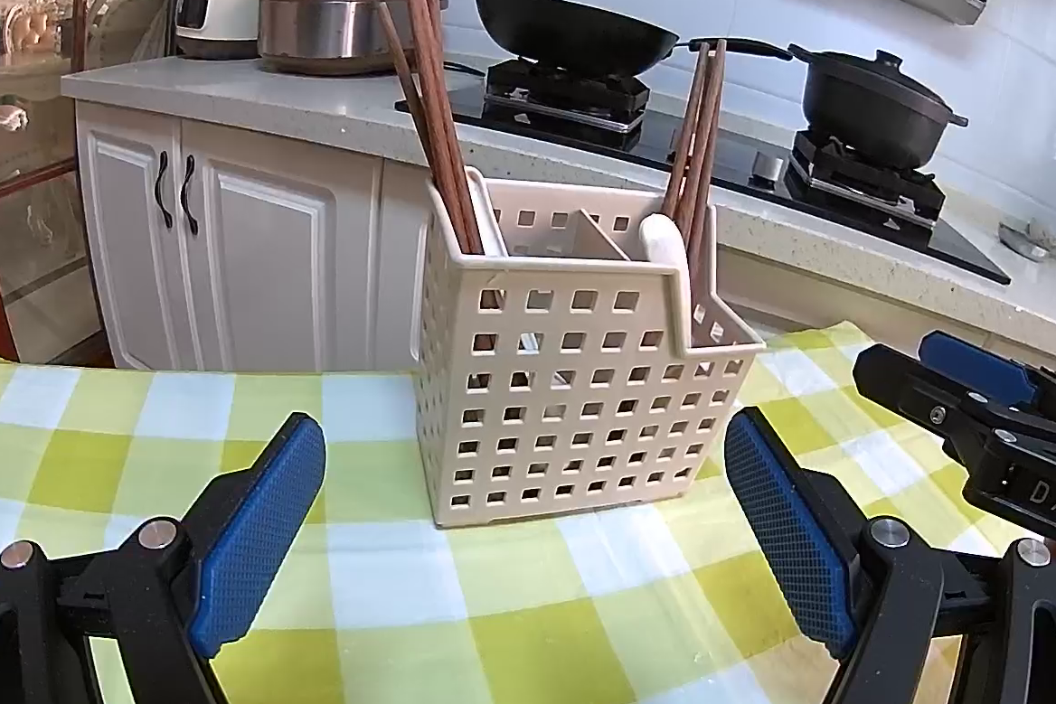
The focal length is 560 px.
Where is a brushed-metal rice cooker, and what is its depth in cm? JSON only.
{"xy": [320, 7], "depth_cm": 77.5}
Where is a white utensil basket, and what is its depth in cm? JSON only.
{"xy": [566, 391], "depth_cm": 21.9}
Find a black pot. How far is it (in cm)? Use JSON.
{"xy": [867, 106], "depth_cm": 60.9}
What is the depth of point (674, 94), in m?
1.032
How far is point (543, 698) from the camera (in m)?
0.172
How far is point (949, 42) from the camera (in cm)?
80.4
